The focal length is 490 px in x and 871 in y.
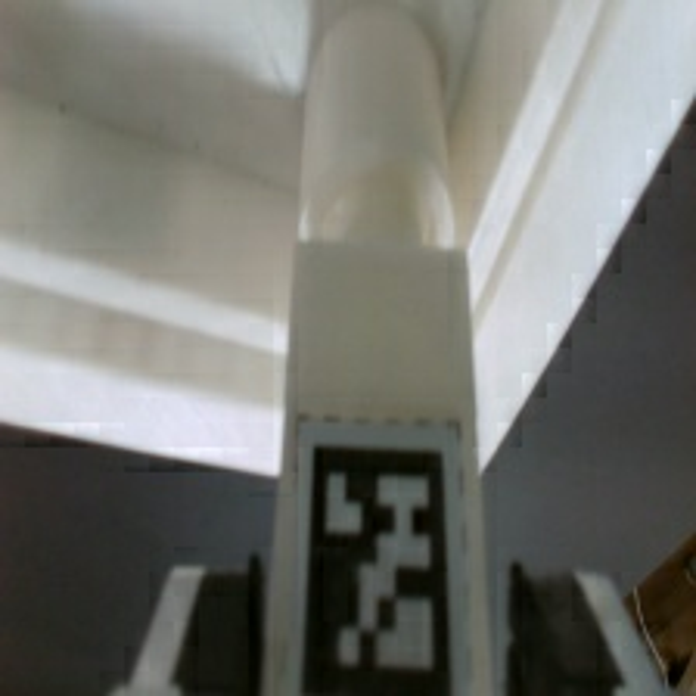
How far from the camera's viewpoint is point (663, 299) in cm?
16.0

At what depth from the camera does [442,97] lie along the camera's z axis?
0.398 feet

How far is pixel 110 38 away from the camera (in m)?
0.114

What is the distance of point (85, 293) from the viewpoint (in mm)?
113

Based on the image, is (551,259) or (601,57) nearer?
(601,57)

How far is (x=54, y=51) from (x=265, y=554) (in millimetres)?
160

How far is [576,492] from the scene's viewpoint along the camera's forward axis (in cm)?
21.7

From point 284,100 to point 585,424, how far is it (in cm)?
13.9

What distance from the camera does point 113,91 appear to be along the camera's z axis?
0.120 m

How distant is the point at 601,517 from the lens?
0.753 ft

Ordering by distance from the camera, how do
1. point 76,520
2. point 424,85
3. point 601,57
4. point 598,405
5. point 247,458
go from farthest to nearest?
point 76,520
point 598,405
point 247,458
point 424,85
point 601,57

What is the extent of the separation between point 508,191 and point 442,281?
0.031 m

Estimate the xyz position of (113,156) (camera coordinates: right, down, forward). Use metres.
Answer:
(-0.059, -0.026, 0.122)

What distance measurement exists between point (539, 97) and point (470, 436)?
40 mm

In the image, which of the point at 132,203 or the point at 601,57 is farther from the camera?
the point at 132,203

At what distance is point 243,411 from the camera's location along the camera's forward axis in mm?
133

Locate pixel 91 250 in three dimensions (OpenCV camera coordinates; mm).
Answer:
(-59, -12, 112)
